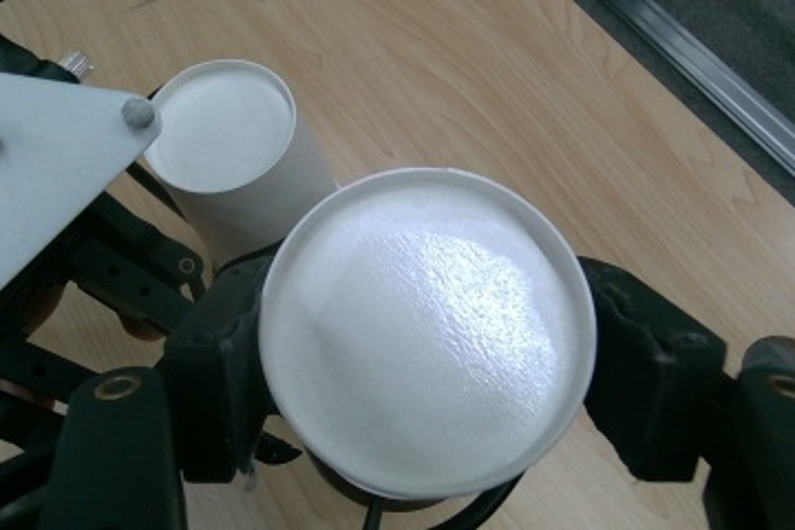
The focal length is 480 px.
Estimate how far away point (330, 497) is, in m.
0.259
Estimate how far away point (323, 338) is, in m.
0.079
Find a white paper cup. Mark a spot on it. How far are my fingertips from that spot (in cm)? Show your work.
Where the fingertips would meet: pixel (418, 292), depth ≈ 11.2 cm
White paper cup: pixel (235, 157), depth ≈ 16.1 cm
Forward = object depth - fingertip depth = 16.1 - 11.2 = 4.9 cm
Right of the fingertips ≈ -5.8 cm
Down from the fingertips ≈ -4.2 cm
Distance = √(forward² + right² + down²) = √(4.9² + (-5.8)² + (-4.2)²) = 8.7 cm
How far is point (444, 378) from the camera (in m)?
0.077
